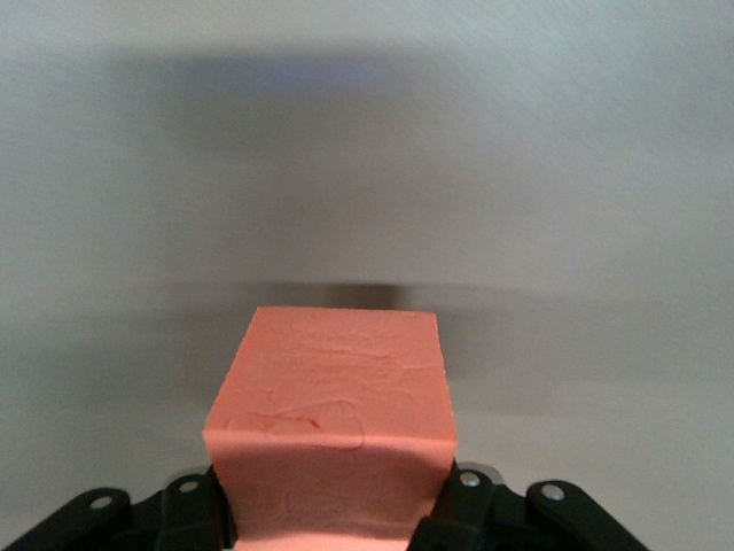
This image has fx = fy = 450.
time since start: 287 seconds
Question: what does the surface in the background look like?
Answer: plain grey, slightly shiny

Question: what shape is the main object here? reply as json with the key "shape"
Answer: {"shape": "block"}

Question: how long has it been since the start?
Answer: it's been 287 seconds.

Question: Depth to the point at <514, 110>, please.
Answer: 14.6 centimeters

Question: Give me the range from the camera to the orange block at <333, 396>.
Answer: 12.3 centimeters

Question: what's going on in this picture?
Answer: a black gripper has an orange-pink block between its fingers, in front of a plain, slightly shiny grey surface.

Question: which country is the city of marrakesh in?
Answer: morocco

Question: For this image, is the camera closer to the point at <671, 248> or not, when compared with the point at <173, 25>?
Answer: no

